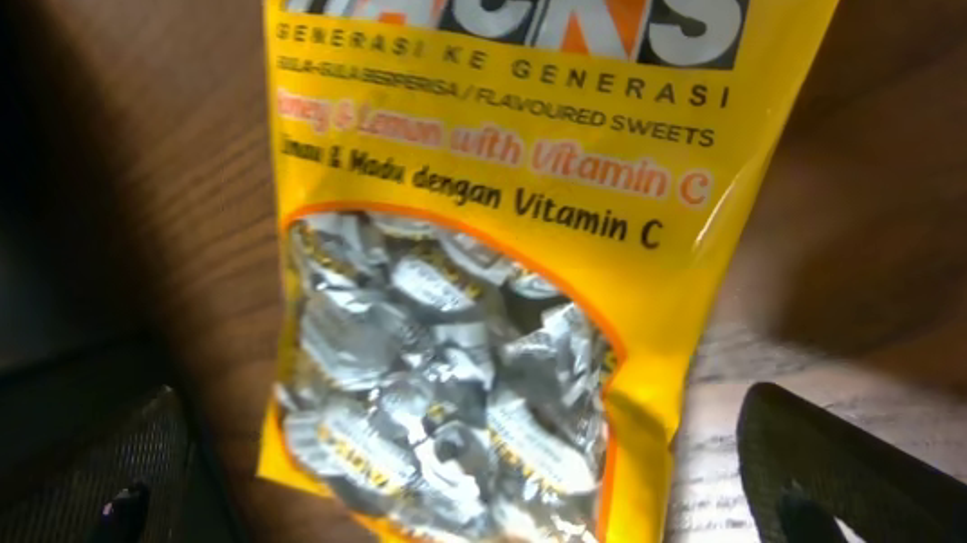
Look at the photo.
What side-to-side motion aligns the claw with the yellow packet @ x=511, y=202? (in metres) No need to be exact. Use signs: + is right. 0.01
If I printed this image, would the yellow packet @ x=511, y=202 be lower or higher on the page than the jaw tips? higher
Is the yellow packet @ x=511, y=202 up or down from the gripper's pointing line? up
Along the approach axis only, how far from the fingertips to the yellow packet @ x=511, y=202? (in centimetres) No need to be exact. 2
